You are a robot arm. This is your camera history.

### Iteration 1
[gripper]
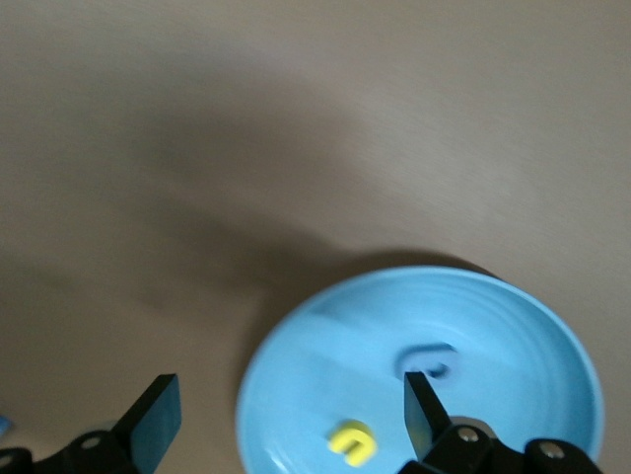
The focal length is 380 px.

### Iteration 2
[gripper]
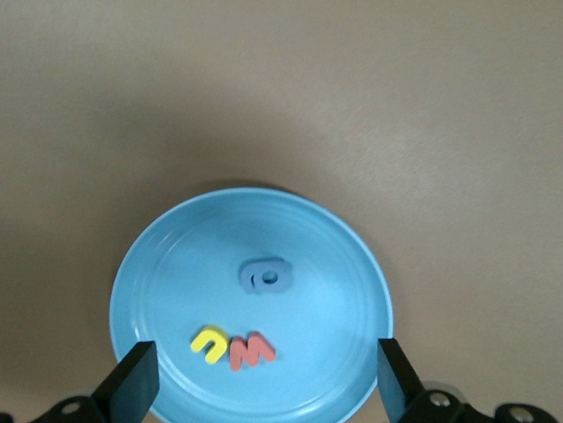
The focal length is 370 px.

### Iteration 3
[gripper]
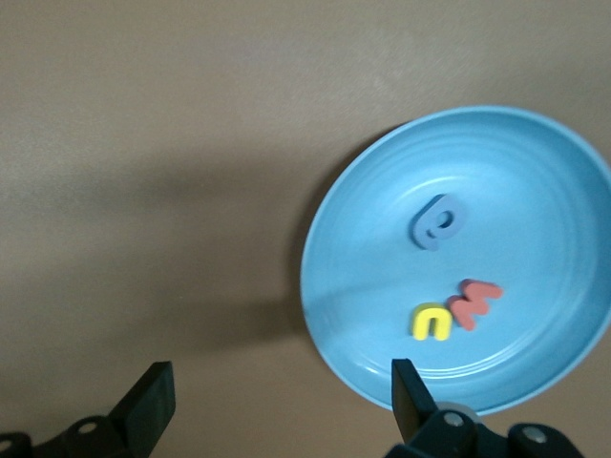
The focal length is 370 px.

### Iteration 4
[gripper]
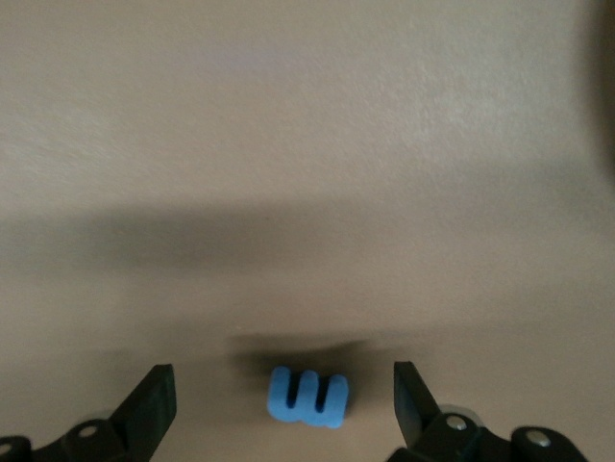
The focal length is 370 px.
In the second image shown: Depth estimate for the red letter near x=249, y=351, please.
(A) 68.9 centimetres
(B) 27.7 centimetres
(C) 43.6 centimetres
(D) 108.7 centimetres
B
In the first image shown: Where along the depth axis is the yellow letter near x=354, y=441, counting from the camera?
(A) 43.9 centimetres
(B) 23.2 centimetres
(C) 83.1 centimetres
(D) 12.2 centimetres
B
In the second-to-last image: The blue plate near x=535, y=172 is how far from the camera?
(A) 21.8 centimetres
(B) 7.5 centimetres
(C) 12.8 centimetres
A
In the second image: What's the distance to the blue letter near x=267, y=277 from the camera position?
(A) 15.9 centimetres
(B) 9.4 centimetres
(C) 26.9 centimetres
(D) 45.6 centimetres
C
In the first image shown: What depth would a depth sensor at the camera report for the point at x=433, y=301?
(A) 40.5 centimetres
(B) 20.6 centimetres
B
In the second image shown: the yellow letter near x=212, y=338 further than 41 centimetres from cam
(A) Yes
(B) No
B
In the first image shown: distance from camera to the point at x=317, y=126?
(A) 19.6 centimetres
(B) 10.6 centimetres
A
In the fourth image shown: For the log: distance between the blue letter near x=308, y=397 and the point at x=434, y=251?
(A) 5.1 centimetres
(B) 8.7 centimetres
B
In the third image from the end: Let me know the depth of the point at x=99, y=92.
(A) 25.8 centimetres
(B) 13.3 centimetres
A
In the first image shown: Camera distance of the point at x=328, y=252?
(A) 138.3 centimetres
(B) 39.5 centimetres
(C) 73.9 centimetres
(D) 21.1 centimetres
D
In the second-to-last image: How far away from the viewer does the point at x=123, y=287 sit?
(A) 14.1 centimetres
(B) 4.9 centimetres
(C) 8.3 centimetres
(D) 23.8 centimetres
D
